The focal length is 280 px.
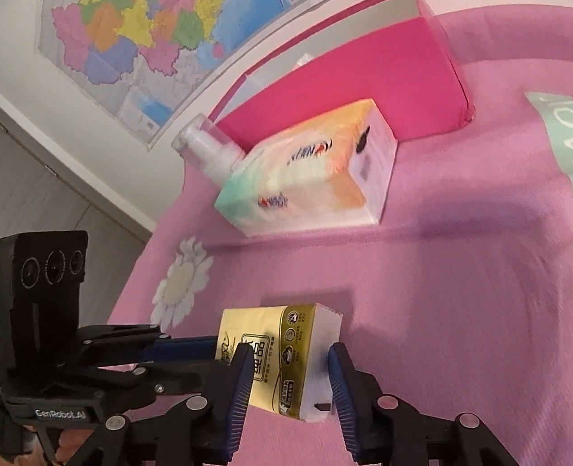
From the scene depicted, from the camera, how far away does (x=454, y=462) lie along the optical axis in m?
0.04

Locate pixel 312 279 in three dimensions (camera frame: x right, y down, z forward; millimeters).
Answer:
(17, 30, 178)

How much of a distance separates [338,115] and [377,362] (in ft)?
0.51

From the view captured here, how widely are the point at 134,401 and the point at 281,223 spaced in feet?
0.50

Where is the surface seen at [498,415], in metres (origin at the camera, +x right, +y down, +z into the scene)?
(0.080, 0.064, 0.063)

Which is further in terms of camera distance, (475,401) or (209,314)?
(209,314)

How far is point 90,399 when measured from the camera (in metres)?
0.08

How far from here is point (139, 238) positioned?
4.617 ft

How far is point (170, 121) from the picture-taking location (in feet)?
2.10

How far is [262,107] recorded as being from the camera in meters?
0.23

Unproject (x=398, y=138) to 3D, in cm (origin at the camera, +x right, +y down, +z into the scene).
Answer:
(8.9, -8.0, 20.4)

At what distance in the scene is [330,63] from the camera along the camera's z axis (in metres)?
0.17

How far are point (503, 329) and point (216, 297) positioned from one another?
0.22 meters

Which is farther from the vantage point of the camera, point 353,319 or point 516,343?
point 353,319

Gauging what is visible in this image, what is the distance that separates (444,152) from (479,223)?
0.238ft

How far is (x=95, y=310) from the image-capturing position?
119.0 cm

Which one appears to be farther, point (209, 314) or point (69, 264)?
point (209, 314)

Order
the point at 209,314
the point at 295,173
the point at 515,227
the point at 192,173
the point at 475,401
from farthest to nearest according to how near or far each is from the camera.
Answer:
the point at 192,173, the point at 209,314, the point at 295,173, the point at 515,227, the point at 475,401

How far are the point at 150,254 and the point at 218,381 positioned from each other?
476mm

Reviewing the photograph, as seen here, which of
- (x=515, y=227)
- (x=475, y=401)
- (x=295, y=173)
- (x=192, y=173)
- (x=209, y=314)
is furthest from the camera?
(x=192, y=173)

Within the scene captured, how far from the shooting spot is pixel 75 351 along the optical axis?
12.6 cm

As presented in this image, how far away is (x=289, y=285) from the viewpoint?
188mm

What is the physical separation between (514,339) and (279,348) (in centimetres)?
10.4
